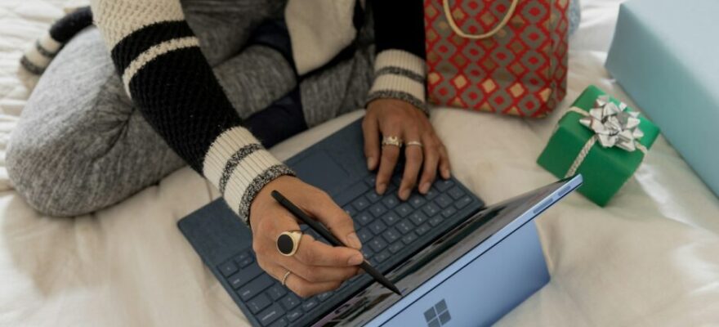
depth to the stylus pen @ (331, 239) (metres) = 0.850
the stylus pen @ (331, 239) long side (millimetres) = 135
